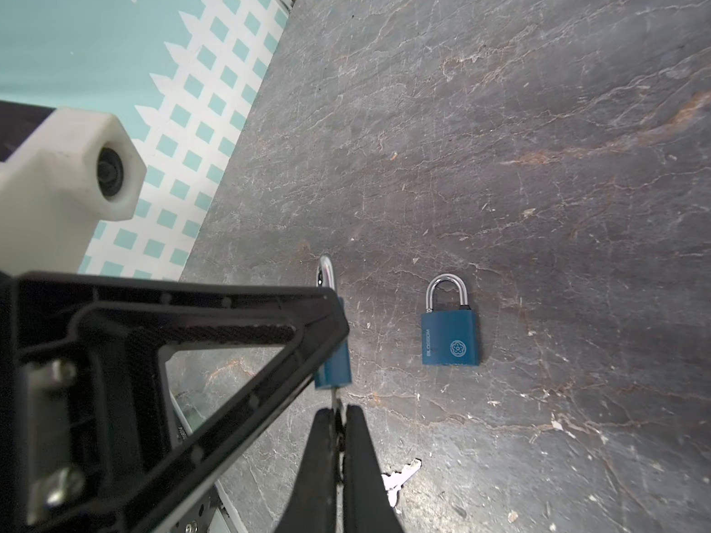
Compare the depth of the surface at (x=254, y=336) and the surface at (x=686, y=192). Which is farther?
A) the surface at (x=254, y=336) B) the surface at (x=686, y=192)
B) the surface at (x=686, y=192)
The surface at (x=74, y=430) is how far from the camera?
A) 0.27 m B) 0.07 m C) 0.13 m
B) 0.07 m
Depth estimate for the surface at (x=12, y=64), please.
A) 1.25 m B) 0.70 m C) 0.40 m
C) 0.40 m
